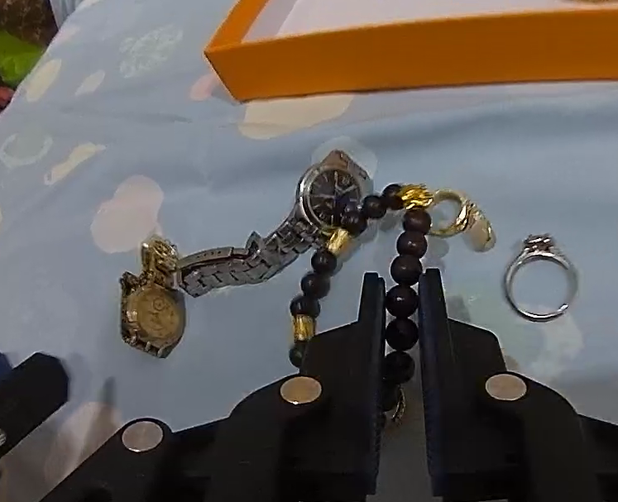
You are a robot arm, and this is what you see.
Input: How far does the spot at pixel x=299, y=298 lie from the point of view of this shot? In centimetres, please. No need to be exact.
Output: Roughly 16 centimetres.
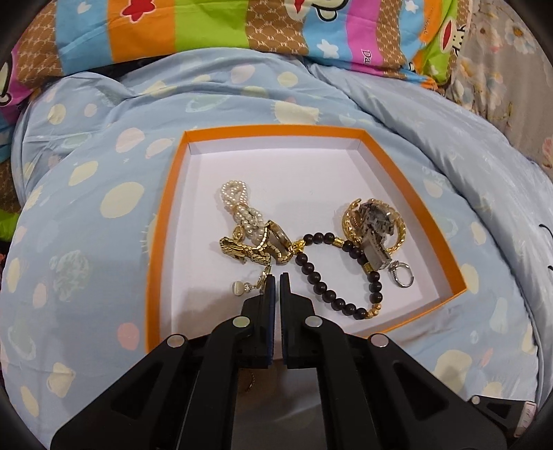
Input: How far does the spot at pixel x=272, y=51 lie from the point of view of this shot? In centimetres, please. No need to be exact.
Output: Roughly 35 centimetres.
